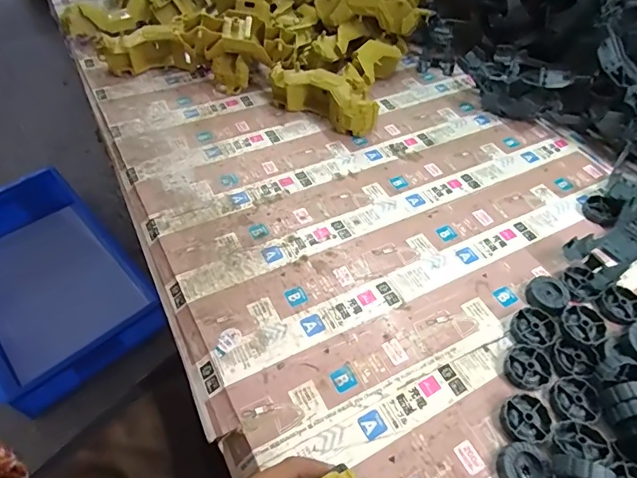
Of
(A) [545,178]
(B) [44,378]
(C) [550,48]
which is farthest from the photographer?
(B) [44,378]

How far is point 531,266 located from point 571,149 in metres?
0.242

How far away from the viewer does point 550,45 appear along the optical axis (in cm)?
65.5

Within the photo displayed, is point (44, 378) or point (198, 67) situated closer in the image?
point (198, 67)

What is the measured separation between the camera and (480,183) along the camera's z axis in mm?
569

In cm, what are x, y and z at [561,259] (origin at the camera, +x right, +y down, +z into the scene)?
(26.5, 2.2, 48.5)

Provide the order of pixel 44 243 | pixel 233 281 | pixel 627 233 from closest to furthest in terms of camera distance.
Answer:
pixel 233 281 < pixel 627 233 < pixel 44 243

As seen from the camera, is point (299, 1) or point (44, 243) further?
point (44, 243)

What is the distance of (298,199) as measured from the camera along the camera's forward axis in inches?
21.37

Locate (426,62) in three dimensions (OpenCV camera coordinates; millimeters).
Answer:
(186, -302, 762)

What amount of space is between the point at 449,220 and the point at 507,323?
0.142 meters

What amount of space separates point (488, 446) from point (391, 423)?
81 millimetres

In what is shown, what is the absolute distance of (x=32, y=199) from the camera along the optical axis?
4.670 feet

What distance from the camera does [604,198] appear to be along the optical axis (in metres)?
0.536

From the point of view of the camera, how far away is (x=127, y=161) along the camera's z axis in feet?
1.906

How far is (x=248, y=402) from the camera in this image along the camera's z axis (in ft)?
1.246

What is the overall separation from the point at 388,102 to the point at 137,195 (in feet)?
1.298

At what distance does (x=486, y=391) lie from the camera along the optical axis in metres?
0.393

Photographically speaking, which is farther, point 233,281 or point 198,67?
point 198,67

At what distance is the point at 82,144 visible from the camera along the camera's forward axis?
1821 mm

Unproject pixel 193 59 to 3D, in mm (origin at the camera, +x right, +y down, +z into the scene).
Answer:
(-194, -278, 689)

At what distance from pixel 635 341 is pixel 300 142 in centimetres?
43.8

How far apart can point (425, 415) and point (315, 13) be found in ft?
2.097
